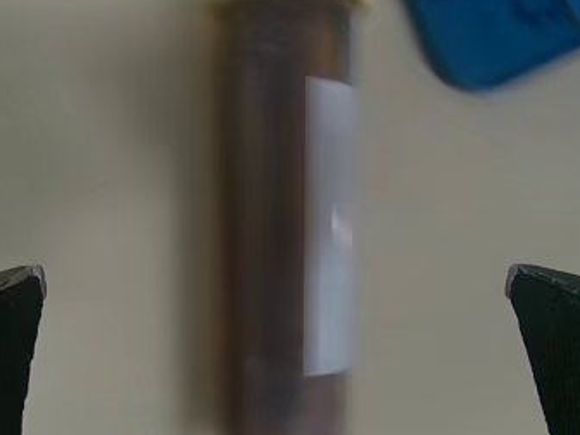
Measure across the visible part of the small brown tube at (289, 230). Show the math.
Physical size: about 2.9 cm
Edge pixels: (214, 230), (351, 230)
Size in pixels = 351 - 214 = 137 px
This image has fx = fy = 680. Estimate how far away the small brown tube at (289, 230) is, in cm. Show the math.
Depth = focal length * physical size / size in pixels = 680 * 2.9 / 137 = 14.4 cm
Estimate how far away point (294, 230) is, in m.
0.138
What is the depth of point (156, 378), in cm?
15.3
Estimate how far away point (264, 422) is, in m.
0.140
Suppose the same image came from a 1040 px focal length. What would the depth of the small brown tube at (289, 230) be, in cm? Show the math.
Depth = focal length * physical size / size in pixels = 1040 * 2.9 / 137 = 22.0 cm
